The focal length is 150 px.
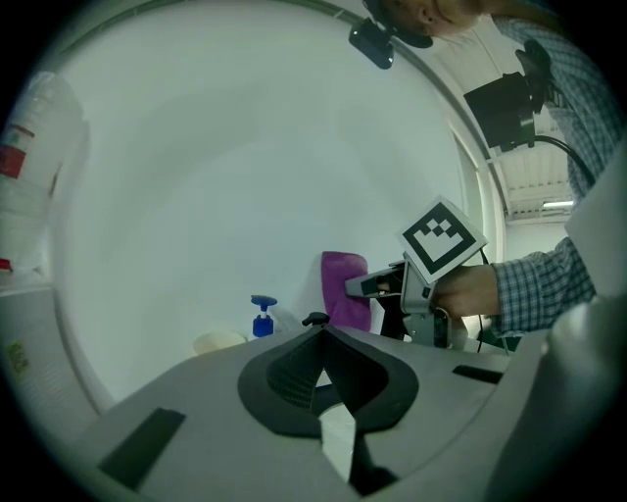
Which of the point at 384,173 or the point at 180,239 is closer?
the point at 180,239

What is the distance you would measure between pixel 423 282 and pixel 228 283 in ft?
0.895

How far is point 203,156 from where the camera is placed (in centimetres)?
21.0

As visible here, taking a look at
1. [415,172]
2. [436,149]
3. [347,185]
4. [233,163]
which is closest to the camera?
[233,163]

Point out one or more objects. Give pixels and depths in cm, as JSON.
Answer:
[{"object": "dispenser", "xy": [264, 318], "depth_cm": 20.1}]

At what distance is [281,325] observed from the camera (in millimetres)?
255

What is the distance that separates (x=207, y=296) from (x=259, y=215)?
16.7 cm

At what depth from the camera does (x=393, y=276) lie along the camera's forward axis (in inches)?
6.38

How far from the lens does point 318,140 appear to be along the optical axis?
29.0 centimetres

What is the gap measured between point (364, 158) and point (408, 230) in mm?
297

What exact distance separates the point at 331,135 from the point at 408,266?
0.340 metres

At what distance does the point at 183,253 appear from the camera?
0.201 meters

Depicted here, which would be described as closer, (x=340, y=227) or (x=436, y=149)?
(x=340, y=227)

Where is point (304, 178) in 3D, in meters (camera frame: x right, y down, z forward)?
(-0.024, -0.144, 0.277)

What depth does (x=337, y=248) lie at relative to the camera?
0.297 meters

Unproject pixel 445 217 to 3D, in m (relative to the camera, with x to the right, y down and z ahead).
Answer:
(0.119, -0.031, 0.110)

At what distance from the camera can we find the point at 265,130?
250mm

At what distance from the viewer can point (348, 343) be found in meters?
0.074
